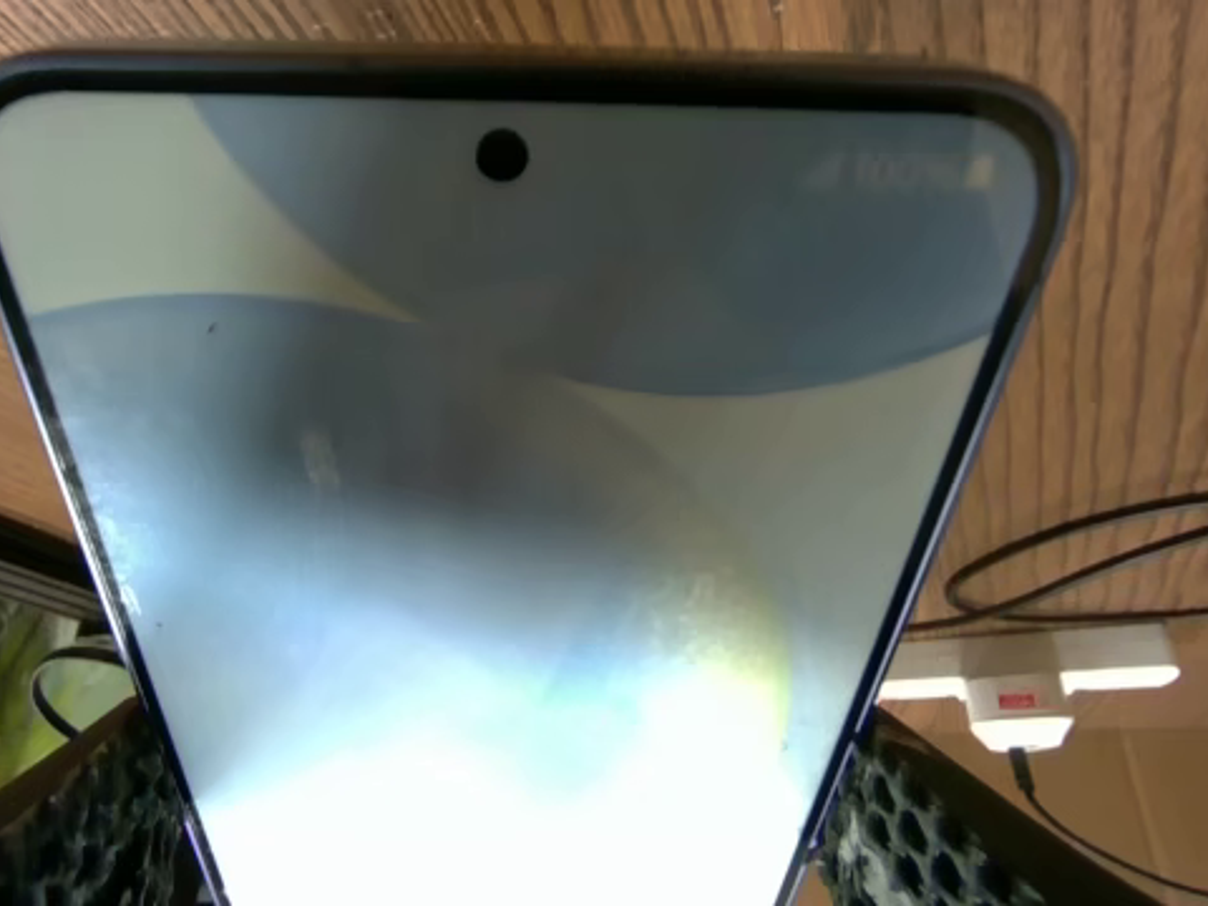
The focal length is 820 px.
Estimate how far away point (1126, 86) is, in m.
0.149
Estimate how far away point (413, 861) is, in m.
0.104
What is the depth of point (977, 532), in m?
0.340
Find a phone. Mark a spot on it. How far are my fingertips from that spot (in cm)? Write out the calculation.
Where the fingertips would meet: pixel (509, 744), depth ~ 9.5 cm
Phone: pixel (512, 343), depth ~ 6.3 cm
Forward = object depth - fingertip depth = 6.3 - 9.5 = -3.2 cm
Right of the fingertips ~ 0.1 cm
Down from the fingertips ~ -4.2 cm
Straight-line distance = sqrt(forward**2 + right**2 + down**2) = sqrt((-3.2)**2 + 0.1**2 + (-4.2)**2) = 5.3 cm
